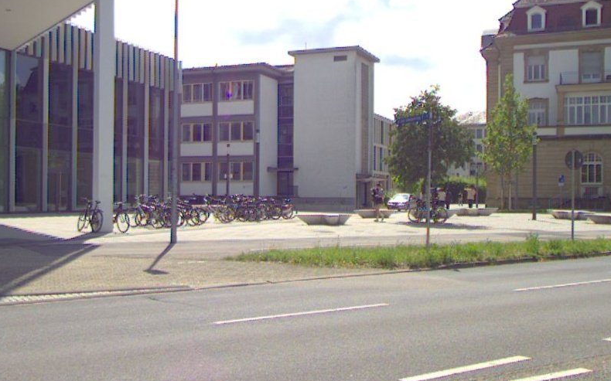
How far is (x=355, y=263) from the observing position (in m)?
15.8

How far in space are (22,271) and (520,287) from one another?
826cm

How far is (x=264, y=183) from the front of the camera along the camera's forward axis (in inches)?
2497

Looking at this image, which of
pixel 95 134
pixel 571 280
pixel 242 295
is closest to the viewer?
pixel 242 295

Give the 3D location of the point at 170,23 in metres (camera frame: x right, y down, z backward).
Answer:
(-3.75, -4.44, -20.72)

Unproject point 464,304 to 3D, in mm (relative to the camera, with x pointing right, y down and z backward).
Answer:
(1941, 1352, -9730)

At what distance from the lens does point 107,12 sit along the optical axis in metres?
25.0

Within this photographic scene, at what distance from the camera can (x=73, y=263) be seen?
14258 mm

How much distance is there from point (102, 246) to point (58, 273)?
14.5 feet

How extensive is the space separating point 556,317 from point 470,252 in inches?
375

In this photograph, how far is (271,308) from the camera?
9.49 m

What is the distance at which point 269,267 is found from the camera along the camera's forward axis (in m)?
14.6

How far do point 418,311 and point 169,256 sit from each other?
26.0ft

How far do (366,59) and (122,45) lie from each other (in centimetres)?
2819

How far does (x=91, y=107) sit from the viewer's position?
81.9 feet

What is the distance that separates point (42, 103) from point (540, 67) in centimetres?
4701

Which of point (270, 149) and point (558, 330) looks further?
point (270, 149)

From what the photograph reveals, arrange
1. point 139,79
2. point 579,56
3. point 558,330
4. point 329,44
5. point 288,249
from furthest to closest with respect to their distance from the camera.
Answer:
point 579,56 → point 329,44 → point 139,79 → point 288,249 → point 558,330

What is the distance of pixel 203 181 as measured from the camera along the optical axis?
63177mm

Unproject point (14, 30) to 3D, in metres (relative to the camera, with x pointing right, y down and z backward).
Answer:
(-13.12, -6.92, -32.99)

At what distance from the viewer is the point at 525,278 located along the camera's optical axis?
1317 cm

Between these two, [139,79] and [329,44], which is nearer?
[139,79]

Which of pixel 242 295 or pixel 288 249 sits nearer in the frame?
pixel 242 295
